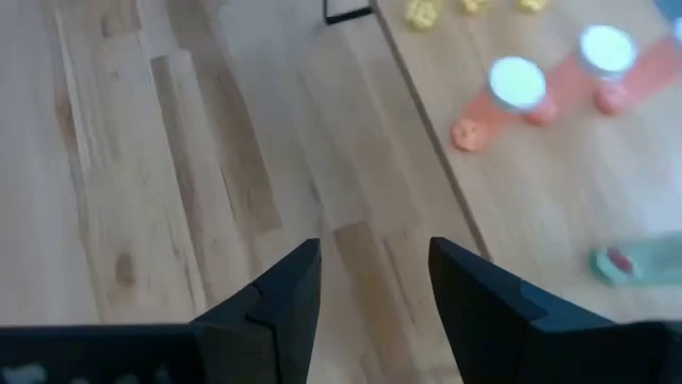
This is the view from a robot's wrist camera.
| the white cap @ (517, 83) in-plane fingertip correction | 67 mm right / 47 mm up. |
| depth reading for the white cap @ (517, 83) | 157 mm. |
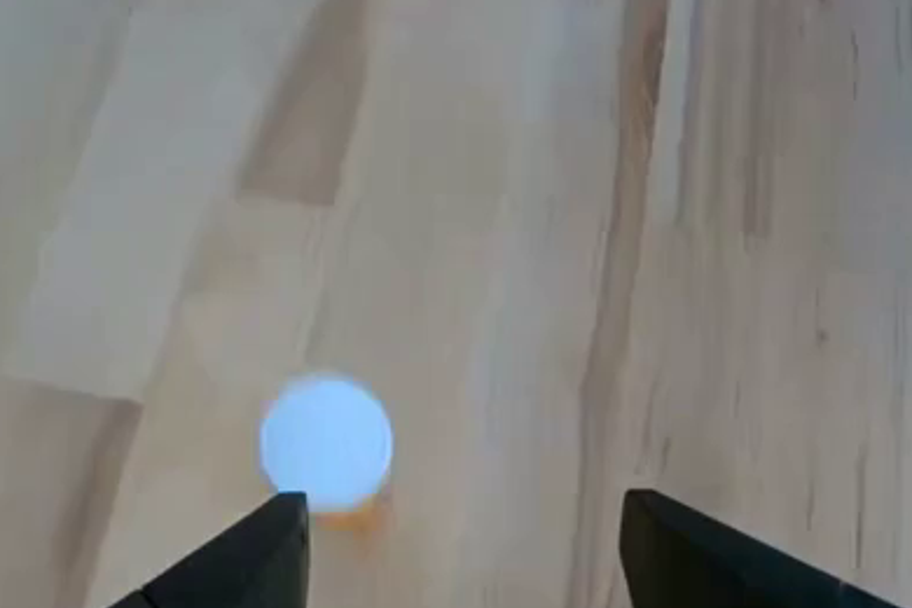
| depth reading for the white cap @ (326, 426) | 149 mm. |
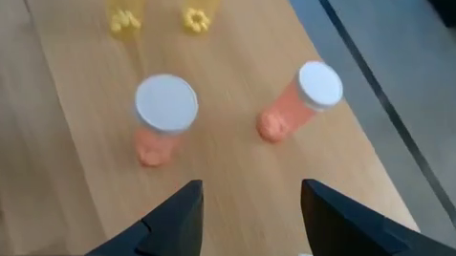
| depth reading for the pink bottle @ (312, 94) | 158 mm. |
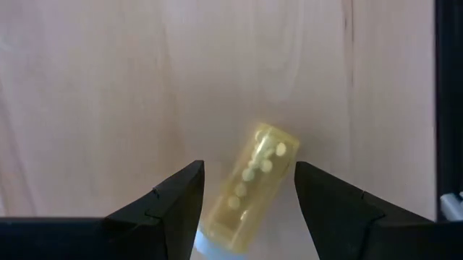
| depth reading for the white-capped translucent orange bottle @ (228, 224) | 112 mm. |
